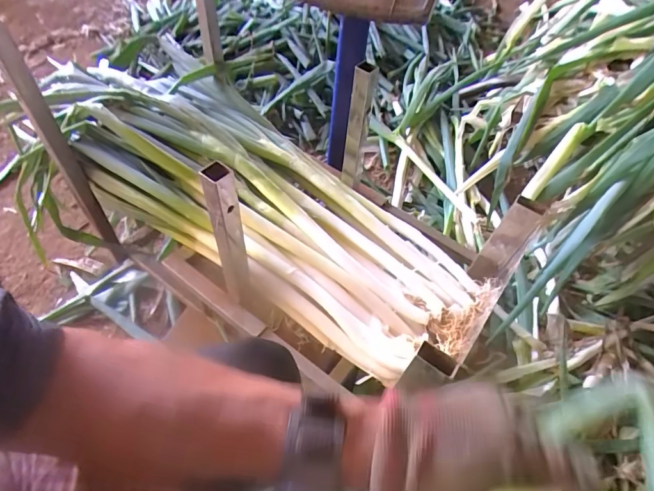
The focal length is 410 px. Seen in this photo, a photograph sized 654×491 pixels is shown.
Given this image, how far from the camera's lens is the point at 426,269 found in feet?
1.97

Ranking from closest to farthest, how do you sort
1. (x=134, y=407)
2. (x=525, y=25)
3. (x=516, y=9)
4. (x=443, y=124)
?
(x=134, y=407)
(x=443, y=124)
(x=525, y=25)
(x=516, y=9)

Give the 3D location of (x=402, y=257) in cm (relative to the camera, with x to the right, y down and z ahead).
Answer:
(11.2, 1.9, 60.5)

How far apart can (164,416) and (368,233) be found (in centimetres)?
42.0

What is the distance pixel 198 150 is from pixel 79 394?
0.46 m

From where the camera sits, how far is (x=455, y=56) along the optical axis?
1.61m

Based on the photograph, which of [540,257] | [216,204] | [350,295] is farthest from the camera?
[540,257]

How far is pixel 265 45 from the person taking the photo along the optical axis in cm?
149.4

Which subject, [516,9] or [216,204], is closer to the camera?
[216,204]

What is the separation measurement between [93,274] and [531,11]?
1588 millimetres

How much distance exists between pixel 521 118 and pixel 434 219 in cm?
32.9

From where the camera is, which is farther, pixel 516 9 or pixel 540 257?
pixel 516 9

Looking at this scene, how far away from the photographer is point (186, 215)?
0.61 m

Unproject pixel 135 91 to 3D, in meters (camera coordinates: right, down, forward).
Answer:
(-0.336, -0.269, 0.715)

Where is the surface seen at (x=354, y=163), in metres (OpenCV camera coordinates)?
(0.049, -0.146, 0.729)

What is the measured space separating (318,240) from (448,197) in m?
0.68

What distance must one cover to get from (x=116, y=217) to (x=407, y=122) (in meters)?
0.88

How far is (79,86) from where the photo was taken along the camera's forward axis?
738 millimetres

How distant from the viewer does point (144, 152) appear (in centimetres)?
61.7

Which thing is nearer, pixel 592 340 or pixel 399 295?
pixel 399 295

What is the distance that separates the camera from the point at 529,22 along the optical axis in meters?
1.42

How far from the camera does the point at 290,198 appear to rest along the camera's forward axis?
24.19 inches

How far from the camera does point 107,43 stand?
5.792 ft
